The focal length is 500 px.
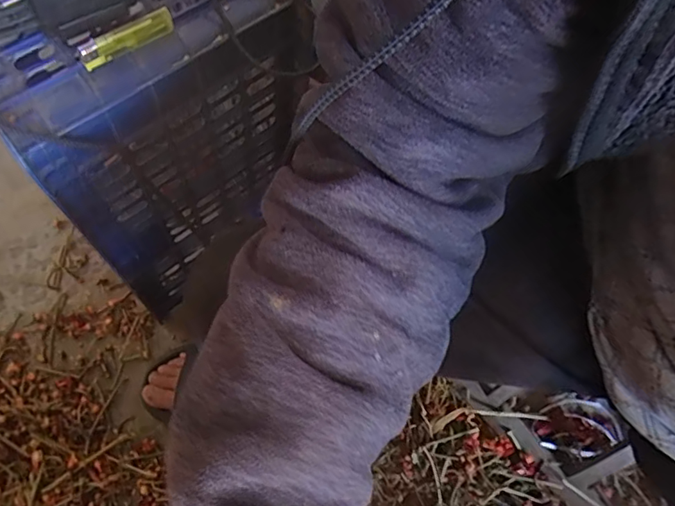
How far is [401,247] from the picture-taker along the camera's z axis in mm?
231

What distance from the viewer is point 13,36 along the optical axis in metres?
0.362

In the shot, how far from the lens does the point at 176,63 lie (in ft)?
1.279

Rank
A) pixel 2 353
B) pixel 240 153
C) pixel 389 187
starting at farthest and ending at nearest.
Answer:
pixel 2 353 > pixel 240 153 > pixel 389 187

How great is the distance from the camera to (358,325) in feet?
0.709

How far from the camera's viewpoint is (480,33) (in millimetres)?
196

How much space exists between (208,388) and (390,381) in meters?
0.081

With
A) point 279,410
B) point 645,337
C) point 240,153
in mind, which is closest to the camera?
point 279,410

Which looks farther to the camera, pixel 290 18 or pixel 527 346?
pixel 290 18

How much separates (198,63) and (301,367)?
0.980 feet

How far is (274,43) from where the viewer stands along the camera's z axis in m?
0.450

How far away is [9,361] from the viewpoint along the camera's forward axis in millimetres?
686

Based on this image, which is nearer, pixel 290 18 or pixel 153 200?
pixel 290 18

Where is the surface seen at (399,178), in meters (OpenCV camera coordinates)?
(0.027, -0.034, 0.232)

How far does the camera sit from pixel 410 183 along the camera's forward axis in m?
0.233

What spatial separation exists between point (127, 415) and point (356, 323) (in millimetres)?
600

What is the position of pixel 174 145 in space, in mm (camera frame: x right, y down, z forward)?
(-154, -101, 458)

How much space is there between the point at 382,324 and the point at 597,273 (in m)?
0.220

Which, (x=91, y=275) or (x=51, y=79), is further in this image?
(x=91, y=275)

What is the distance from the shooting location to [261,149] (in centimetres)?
58.1

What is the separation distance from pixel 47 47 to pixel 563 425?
766 millimetres

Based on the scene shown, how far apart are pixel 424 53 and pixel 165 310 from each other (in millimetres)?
626

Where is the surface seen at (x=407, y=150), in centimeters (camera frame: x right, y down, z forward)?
(2.9, -4.5, 22.4)
